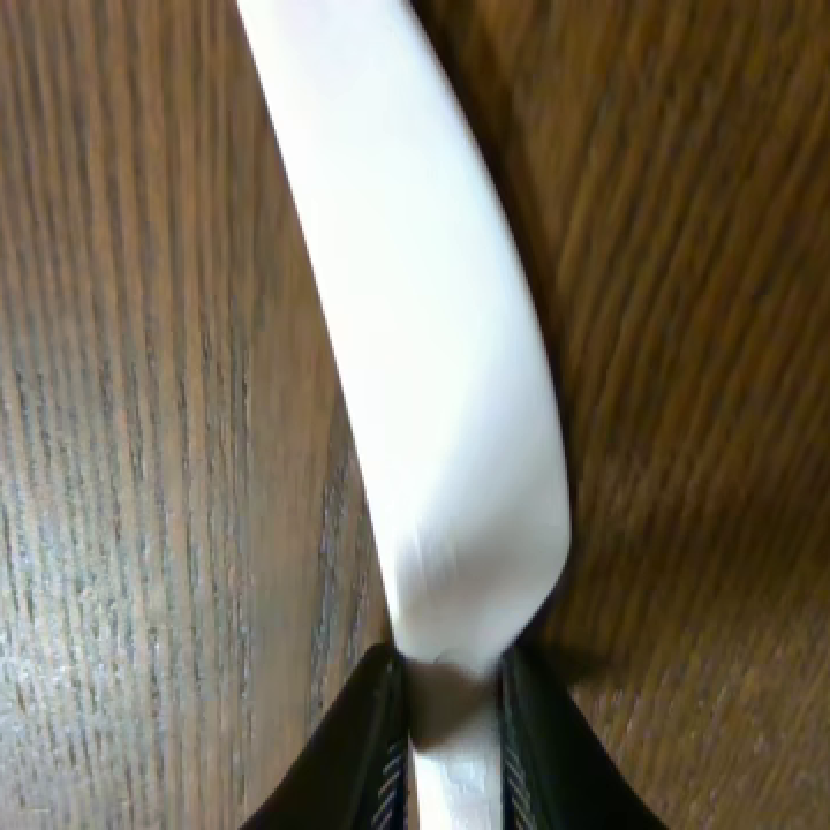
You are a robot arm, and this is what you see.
**Horizontal and vertical move so the jaws point at the white plastic knife at 420,277?**
Needs 0.3 centimeters to the left and 5.2 centimeters up to point at the white plastic knife at 420,277.

